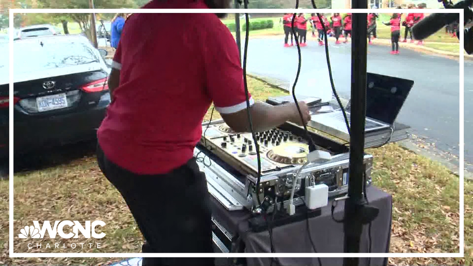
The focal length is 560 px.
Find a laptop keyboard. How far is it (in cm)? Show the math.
Position in the image: (366, 121)
Opposite edges: (330, 113), (383, 125)
Size in pixels = sqrt((383 - 330)^2 + (125 - 113)^2) = 54 px
Actual size ≈ 21.5 cm
Distance = focal length * actual size / size in pixels = 560 * 21.5 / 54 = 223.0 cm
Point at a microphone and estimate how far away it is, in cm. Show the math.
Position in the image: (432, 24)
Opposite edges: (412, 33), (458, 13)
Size in pixels = sqrt((458 - 412)^2 + (33 - 13)^2) = 50 px
Actual size ≈ 14.5 cm
Distance = focal length * actual size / size in pixels = 560 * 14.5 / 50 = 162.4 cm
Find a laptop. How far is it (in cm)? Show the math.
Position in the image: (376, 107)
Opposite edges: (320, 130), (413, 84)
Size in pixels = sqrt((413 - 320)^2 + (130 - 84)^2) = 104 px
Actual size ≈ 40.7 cm
Distance = focal length * actual size / size in pixels = 560 * 40.7 / 104 = 219.2 cm
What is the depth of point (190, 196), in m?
1.908
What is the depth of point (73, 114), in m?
3.221
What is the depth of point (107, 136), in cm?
190.8
